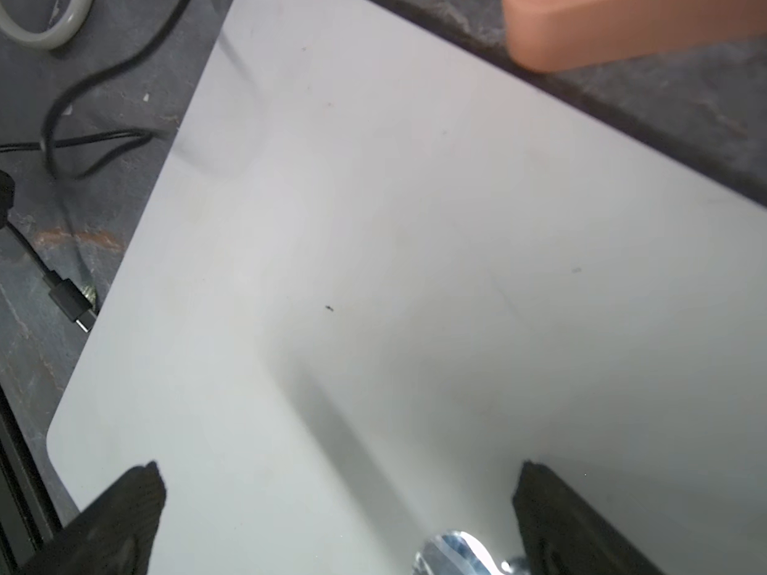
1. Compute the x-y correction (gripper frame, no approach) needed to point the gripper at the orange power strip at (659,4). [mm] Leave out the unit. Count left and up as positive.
(-60, 92)
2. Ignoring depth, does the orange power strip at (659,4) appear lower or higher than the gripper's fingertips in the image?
higher
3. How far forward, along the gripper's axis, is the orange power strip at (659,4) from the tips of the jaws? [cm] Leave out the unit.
2.8
